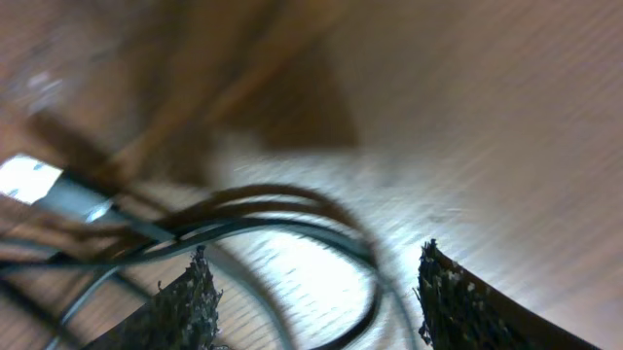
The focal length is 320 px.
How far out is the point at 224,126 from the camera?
0.115m

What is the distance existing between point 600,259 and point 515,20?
0.118 m

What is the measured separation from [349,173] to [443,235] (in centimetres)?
5.1

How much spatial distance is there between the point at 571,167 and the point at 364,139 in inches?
3.49

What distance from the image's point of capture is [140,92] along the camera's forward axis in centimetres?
11.0

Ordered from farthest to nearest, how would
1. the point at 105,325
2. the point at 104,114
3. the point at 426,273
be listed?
the point at 105,325
the point at 104,114
the point at 426,273

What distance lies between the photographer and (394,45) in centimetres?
11.0

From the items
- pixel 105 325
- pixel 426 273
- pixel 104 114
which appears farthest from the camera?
pixel 105 325

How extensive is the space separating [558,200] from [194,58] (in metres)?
0.157

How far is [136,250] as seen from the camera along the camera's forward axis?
0.129 metres

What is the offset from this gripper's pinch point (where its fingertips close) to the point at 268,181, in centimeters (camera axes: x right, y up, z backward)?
(-1.5, 3.2, -2.8)

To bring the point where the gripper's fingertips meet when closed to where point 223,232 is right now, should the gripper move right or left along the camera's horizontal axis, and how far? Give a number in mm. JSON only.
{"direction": "left", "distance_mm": 34}

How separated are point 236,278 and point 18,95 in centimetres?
10.4

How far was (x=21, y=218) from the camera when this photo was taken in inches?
4.80

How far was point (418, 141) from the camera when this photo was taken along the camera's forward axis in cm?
12.2

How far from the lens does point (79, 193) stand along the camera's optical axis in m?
0.118

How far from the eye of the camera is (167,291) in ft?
0.253

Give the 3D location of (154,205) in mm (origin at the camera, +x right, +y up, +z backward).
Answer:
(-61, -13, -124)

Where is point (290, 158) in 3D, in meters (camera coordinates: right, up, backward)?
(-0.007, 0.006, -0.121)

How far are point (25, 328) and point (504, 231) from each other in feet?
0.705

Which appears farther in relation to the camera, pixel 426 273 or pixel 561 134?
pixel 561 134

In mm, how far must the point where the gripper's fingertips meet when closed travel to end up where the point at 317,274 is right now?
45

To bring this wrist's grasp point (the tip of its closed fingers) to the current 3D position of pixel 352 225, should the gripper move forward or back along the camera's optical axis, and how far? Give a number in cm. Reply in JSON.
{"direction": "forward", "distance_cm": 3.7}

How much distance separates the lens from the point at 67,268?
130mm

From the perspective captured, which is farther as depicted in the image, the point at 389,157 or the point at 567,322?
the point at 567,322

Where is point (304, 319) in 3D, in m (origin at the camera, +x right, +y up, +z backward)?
(-0.002, -0.068, -0.146)

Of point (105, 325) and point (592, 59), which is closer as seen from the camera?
point (592, 59)
